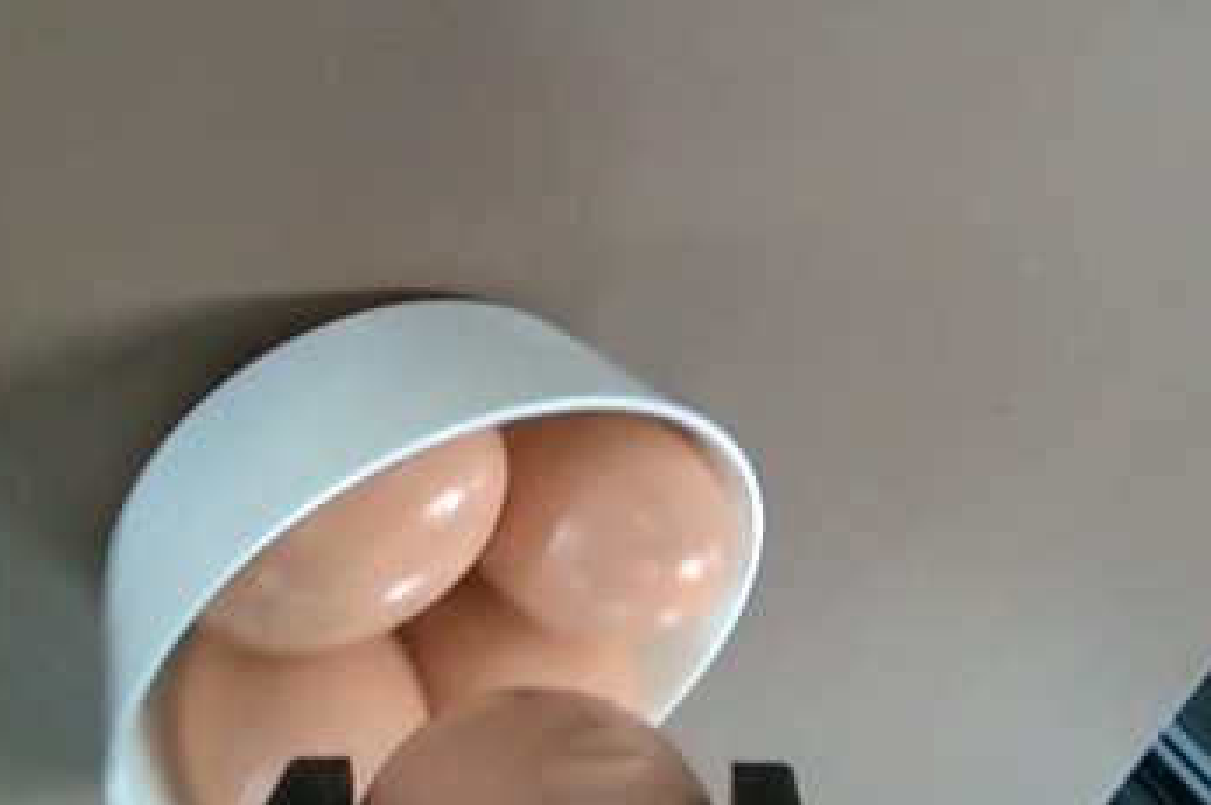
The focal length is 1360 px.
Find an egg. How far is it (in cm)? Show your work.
Location: (372, 554)
Opposite edges: (246, 642), (506, 469)
Size in pixels = √((506 − 246)² + (642 − 469)²) = 312 px
Physical size ≈ 4.7 cm
Distance from the camera = focal length × physical size ÷ size in pixels = 1360 × 4.7 ÷ 312 = 20.5 cm
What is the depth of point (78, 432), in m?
0.216
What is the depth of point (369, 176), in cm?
21.6
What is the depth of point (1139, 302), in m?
0.370
